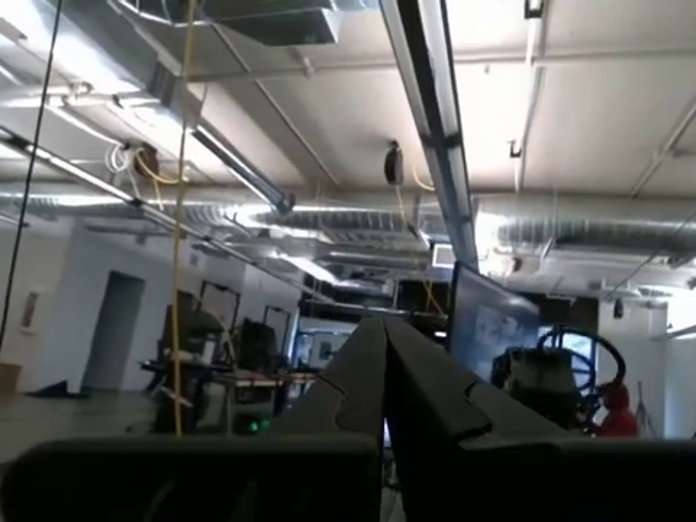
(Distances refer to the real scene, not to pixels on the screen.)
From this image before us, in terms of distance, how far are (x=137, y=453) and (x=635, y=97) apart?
372.4cm

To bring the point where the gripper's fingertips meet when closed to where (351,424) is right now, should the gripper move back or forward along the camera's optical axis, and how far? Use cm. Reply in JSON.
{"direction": "back", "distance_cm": 4.9}

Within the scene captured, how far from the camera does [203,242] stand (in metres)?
5.73

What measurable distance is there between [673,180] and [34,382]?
6.95 meters

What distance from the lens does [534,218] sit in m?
4.32

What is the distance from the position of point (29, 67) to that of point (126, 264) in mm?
2903

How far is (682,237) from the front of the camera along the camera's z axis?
406.3 cm

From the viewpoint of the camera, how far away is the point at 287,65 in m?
3.33

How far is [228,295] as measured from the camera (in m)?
5.51

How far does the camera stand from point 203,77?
3630 mm

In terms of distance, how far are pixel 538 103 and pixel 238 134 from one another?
2598 mm

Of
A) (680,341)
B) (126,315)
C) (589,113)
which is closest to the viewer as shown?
(589,113)

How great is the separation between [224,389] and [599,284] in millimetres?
4344

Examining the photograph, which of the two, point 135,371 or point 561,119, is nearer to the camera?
point 561,119

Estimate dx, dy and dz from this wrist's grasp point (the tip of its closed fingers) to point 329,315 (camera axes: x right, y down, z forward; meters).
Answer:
(-0.229, 0.629, 5.477)

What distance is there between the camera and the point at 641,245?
13.942 ft

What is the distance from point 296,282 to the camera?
566.4 cm

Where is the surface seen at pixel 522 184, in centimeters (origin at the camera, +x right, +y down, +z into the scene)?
(162.2, -70.6, 439.0)

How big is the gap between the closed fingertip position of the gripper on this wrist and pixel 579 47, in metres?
3.19

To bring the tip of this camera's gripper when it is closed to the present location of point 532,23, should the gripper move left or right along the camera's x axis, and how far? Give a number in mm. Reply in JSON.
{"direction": "right", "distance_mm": 1008}

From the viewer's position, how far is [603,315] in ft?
18.26

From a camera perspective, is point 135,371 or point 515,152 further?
point 135,371

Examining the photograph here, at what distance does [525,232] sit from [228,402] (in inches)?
134.58

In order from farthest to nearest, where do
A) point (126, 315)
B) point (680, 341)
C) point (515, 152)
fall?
point (126, 315) → point (680, 341) → point (515, 152)

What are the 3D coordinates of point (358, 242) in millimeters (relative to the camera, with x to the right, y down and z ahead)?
(124, -212, 5595)

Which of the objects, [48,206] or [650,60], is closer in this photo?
[650,60]

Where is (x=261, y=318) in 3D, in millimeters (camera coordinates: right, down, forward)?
(-1013, 672, 5475)
